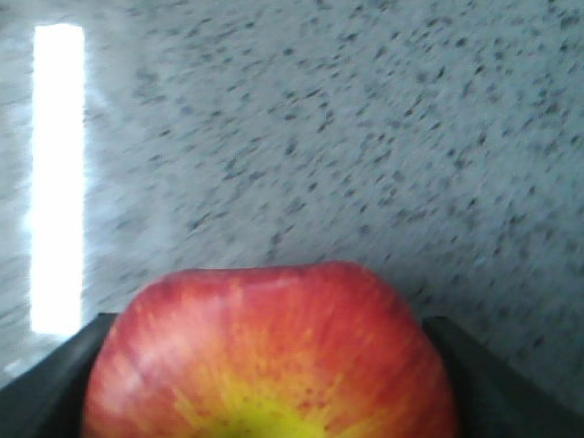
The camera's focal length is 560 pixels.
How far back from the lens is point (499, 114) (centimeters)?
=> 16.6 cm
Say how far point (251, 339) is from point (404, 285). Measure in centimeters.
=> 8.9 cm
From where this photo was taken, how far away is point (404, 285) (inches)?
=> 6.6 in
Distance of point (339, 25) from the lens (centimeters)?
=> 16.8 cm
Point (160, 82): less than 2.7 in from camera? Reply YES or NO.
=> NO
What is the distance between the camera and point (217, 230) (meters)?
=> 0.171 m
